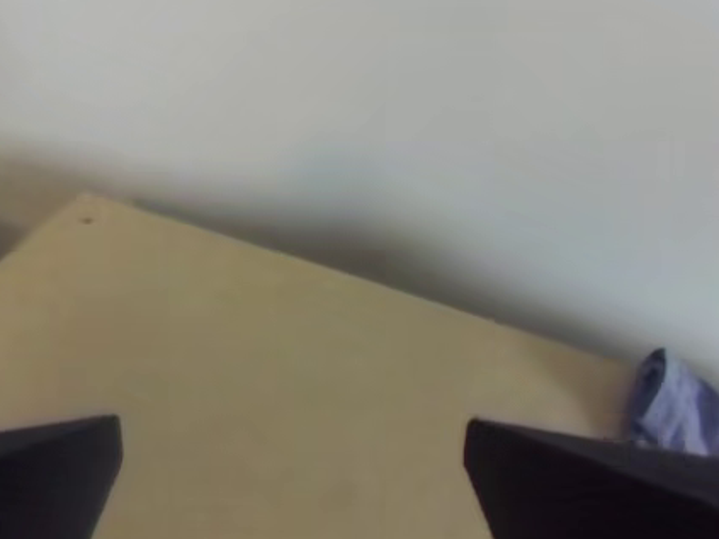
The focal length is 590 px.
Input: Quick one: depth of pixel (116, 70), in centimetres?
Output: Roughly 45.0 centimetres from the viewpoint.
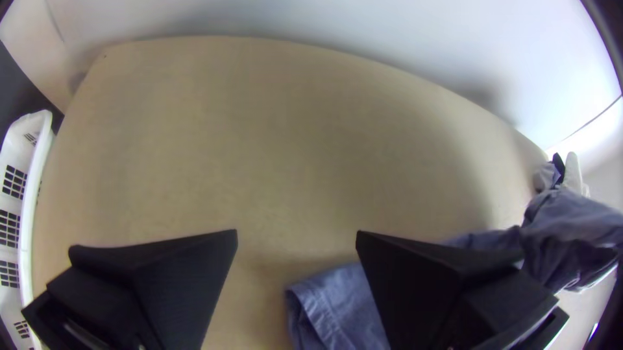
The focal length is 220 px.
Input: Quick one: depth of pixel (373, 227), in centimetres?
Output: Roughly 21.9 centimetres from the viewpoint.
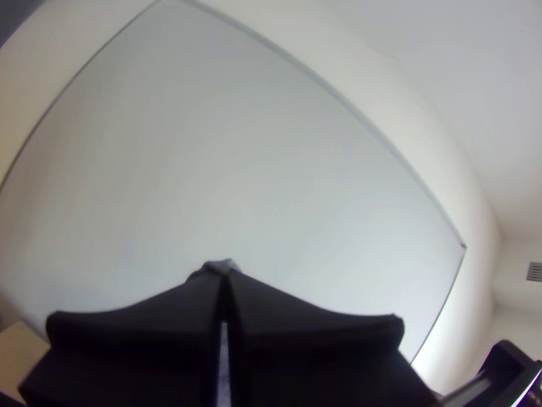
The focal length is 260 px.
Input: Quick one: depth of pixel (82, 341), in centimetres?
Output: Roughly 3.3 centimetres from the viewpoint.
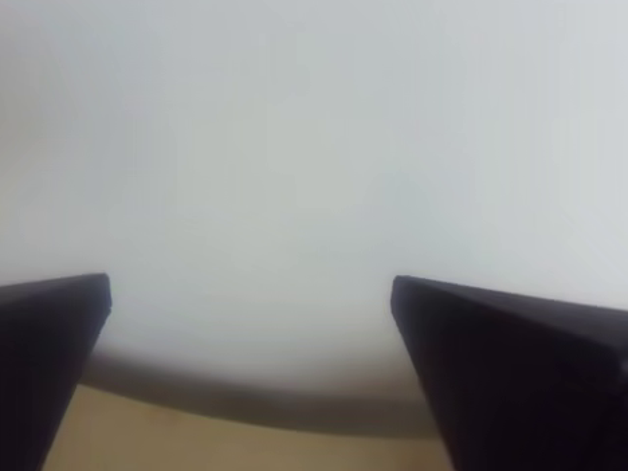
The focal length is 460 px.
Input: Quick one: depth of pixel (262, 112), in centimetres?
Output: Roughly 44.6 centimetres from the viewpoint.
